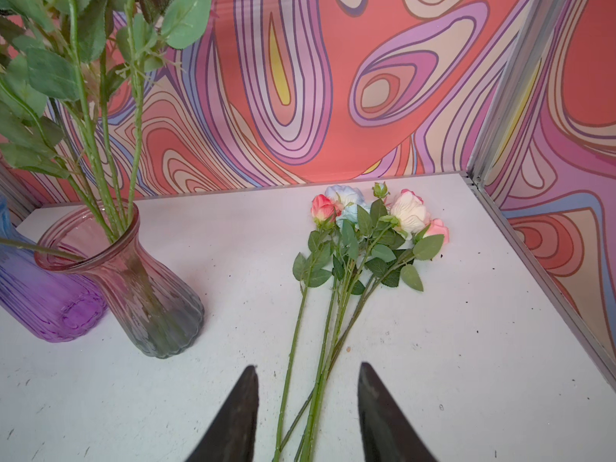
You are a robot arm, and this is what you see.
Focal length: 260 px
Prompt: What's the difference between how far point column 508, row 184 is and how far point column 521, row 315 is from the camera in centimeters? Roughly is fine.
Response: By about 18 cm.

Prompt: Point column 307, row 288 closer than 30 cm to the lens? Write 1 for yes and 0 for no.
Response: 0

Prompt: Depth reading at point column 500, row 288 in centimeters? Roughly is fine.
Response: About 42 cm.

